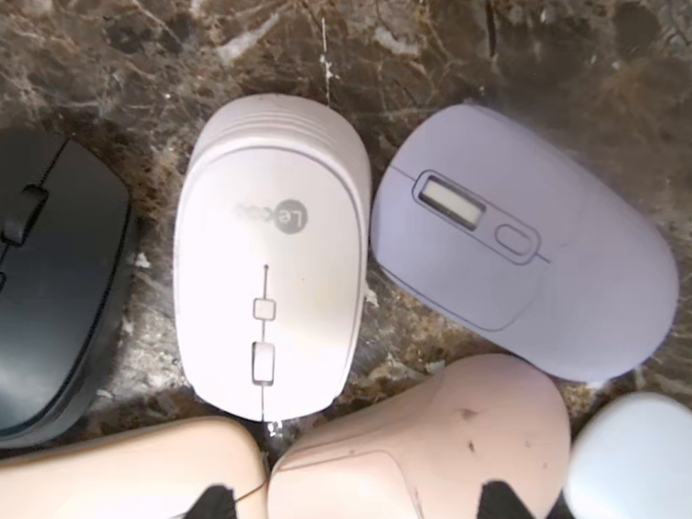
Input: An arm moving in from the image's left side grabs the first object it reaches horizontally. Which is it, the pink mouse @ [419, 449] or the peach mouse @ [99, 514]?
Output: the peach mouse
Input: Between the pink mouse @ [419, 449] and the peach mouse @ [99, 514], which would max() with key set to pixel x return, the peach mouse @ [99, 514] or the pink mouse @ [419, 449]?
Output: the pink mouse
